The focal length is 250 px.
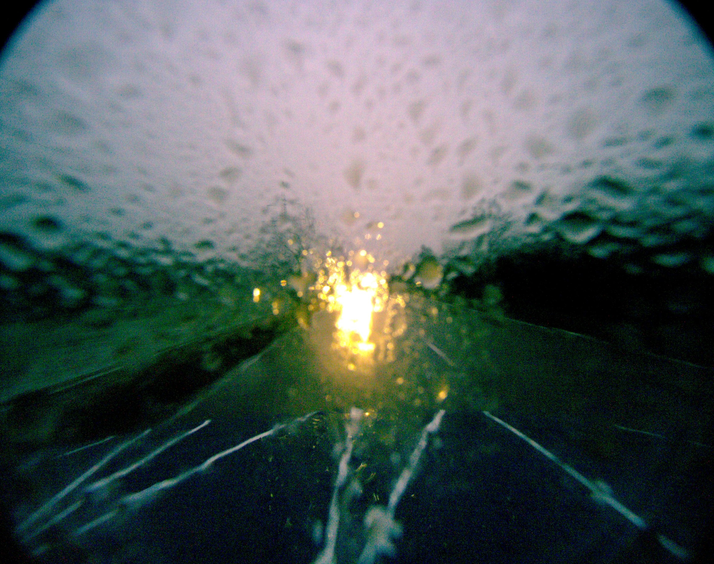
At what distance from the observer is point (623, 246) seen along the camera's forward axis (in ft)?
37.5

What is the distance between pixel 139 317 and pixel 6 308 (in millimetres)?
48849

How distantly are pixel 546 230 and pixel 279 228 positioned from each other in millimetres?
20604

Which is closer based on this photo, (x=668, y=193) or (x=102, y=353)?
(x=668, y=193)

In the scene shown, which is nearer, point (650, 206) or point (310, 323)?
point (310, 323)

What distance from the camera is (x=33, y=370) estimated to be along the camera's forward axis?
1379cm

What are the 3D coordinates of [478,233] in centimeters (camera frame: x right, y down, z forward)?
(1479, -627, 3077)

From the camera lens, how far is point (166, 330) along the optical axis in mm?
25700

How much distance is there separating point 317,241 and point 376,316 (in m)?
16.0

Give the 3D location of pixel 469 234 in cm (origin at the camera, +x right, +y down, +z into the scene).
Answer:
(1403, -633, 3163)

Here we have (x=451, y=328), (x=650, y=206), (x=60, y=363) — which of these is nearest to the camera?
(x=451, y=328)

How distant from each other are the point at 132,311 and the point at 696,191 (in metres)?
72.8

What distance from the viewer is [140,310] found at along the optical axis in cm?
5424

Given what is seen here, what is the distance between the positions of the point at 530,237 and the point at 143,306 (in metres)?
76.4

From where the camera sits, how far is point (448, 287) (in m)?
29.7

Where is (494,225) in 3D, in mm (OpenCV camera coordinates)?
(17645, -7740, 32596)

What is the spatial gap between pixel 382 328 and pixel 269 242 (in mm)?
18863

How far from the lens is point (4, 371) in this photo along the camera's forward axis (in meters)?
14.0

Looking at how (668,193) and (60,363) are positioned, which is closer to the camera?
(668,193)

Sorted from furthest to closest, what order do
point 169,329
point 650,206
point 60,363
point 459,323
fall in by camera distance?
point 169,329, point 60,363, point 650,206, point 459,323

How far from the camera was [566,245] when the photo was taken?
13677mm

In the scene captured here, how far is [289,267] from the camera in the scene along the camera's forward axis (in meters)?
24.1

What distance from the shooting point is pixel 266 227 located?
24.1 m
